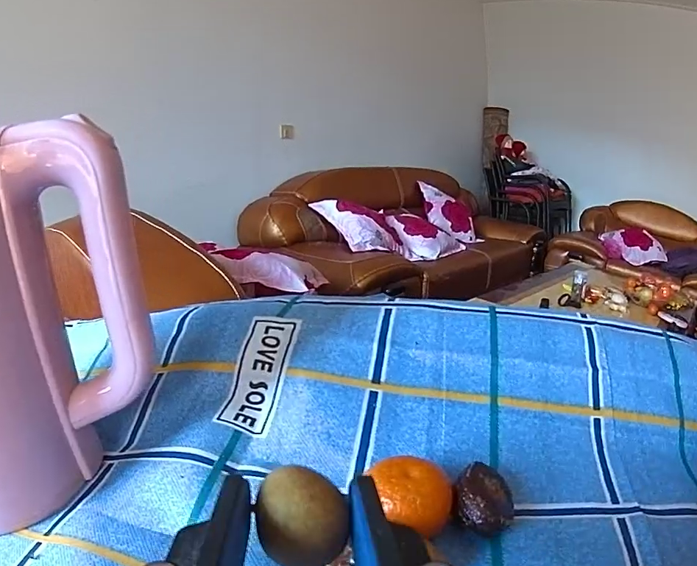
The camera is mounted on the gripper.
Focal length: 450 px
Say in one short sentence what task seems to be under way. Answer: A gripper seems to be picking up or placing a round brown fruit on a cloth-covered table.
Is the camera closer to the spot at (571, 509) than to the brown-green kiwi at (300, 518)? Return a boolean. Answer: false
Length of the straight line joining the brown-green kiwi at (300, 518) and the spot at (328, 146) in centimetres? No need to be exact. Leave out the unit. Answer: 300
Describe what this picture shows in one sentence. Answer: A gripper's black fingers are around a round brownish fruit near an orange fruit and a dark wrinkled one on a blue checked cloth, with a pink pitcher to the left and brown sofas with floral pillows behind.
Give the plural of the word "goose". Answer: geese
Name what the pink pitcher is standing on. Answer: a blue checked cloth
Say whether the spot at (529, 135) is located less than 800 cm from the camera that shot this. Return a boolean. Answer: true
